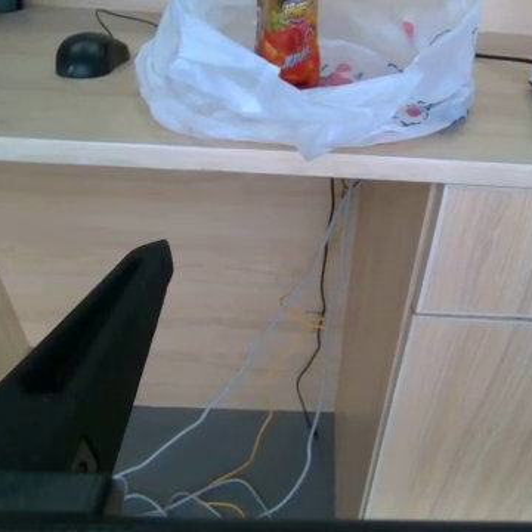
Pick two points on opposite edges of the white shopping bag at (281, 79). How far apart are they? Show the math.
Physical span: about 28.9 cm
Edges: (139, 79), (473, 79)
Span in pixels = 473 - 139 = 334 px
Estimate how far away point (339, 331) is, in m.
1.122
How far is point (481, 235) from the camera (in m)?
0.397
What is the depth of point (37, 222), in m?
0.959
